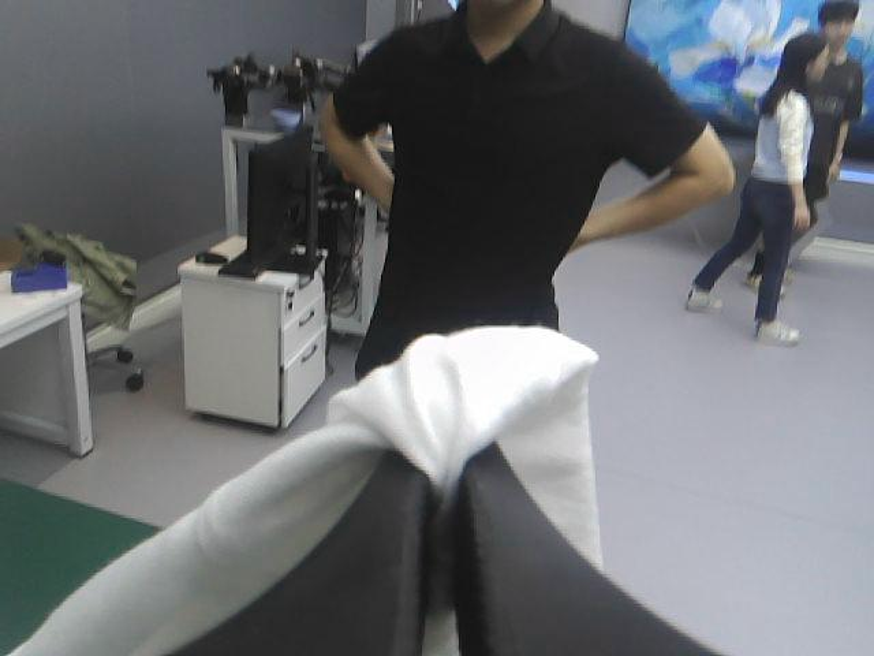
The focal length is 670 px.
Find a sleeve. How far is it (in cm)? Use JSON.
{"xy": [653, 130], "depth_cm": 117.6}
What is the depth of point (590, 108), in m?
1.172
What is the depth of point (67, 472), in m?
2.396
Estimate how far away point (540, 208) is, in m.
1.237
